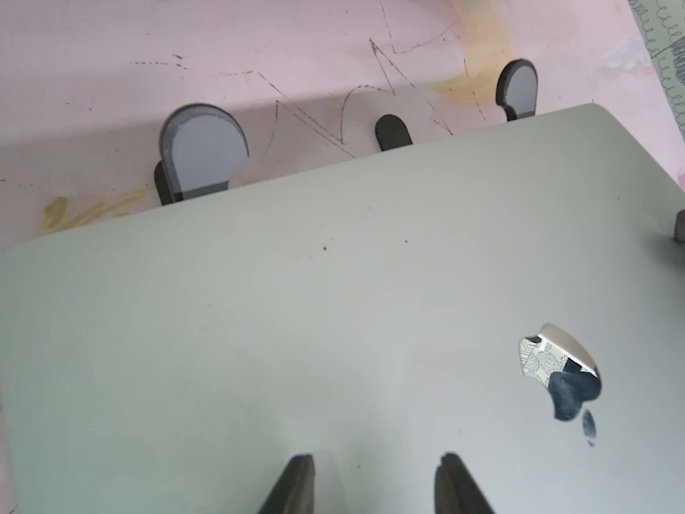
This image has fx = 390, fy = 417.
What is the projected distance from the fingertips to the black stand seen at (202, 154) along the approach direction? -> Approximately 76 millimetres.
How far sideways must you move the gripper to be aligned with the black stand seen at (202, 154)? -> Estimate: 61 millimetres left.
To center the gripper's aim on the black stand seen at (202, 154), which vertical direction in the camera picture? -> Up.
